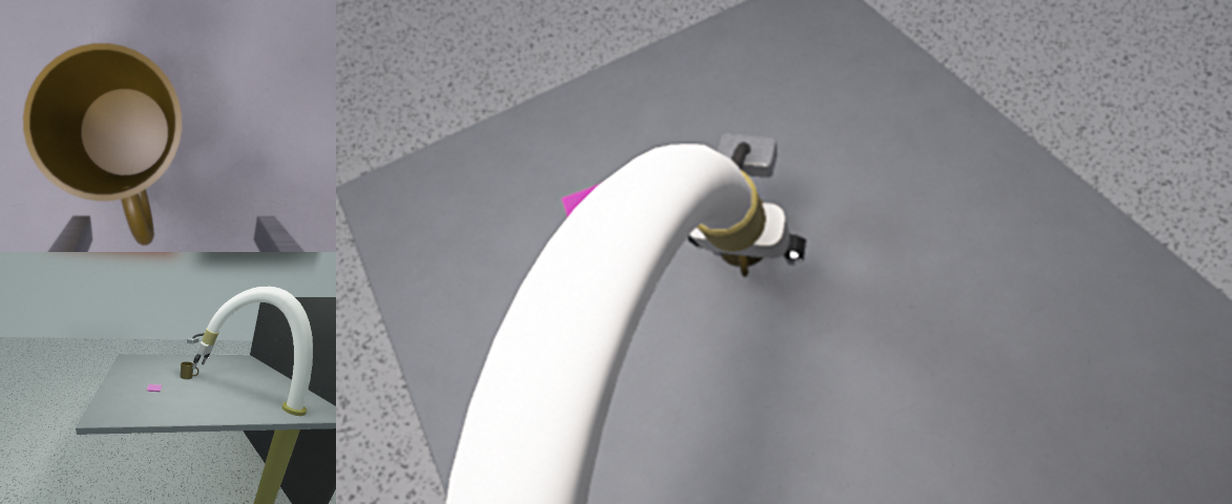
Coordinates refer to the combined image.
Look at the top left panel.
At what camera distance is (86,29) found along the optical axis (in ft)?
0.68

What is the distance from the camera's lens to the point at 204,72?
8.18 inches

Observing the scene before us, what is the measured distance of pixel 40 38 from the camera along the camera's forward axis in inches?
8.02

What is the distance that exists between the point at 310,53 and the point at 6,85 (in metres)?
0.25

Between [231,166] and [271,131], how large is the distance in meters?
0.04

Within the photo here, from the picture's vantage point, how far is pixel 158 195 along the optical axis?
0.648 feet

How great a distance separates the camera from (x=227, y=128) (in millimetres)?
205

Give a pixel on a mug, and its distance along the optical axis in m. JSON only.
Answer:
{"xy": [104, 127], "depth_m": 0.196}

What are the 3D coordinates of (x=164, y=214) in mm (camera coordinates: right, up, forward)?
(-3, -73, 196)

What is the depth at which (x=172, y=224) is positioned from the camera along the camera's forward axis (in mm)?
196

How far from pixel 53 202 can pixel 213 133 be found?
0.14 metres

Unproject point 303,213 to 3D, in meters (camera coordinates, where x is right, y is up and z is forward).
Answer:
(0.113, -0.073, 0.202)

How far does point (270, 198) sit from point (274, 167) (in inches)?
1.01

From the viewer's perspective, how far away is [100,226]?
0.634 feet

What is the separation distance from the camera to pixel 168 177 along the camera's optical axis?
7.84 inches
